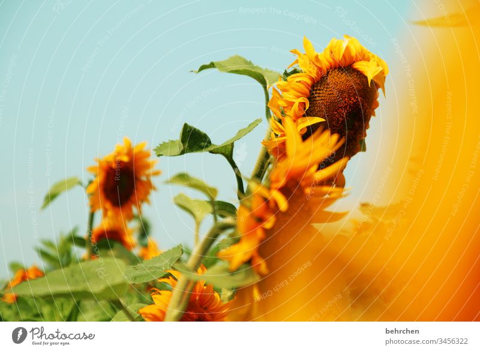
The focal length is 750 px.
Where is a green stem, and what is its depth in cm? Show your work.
Location: (192, 266)
Endpoints: (166, 321), (220, 221)
Size in the image = √((220 − 166)² + (321 − 221)²) = 114 px
True size ≈ 16.1 cm
Distance = focal length × true size ÷ size in the image = 750 × 16.1 ÷ 114 = 105.9 cm
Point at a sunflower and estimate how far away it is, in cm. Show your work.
Location: (284, 191)
Endpoints: (230, 267), (332, 135)
Size in the image = √((332 − 230)² + (267 − 135)²) = 167 px
True size ≈ 23.2 cm
Distance = focal length × true size ÷ size in the image = 750 × 23.2 ÷ 167 = 104.2 cm
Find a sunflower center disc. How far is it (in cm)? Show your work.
Location: (343, 108)
Endpoints: (343, 68), (343, 156)
Size in the image = 156 − 68 = 88 px
True size ≈ 12.6 cm
Distance = focal length × true size ÷ size in the image = 750 × 12.6 ÷ 88 = 107.4 cm
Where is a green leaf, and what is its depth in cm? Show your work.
Location: (79, 282)
Endpoints: (12, 289), (123, 277)
Size in the image = √((123 − 12)² + (289 − 277)²) = 112 px
True size ≈ 15.7 cm
Distance = focal length × true size ÷ size in the image = 750 × 15.7 ÷ 112 = 105.1 cm
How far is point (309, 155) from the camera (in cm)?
105.1
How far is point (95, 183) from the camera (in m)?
1.224
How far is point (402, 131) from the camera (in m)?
1.323
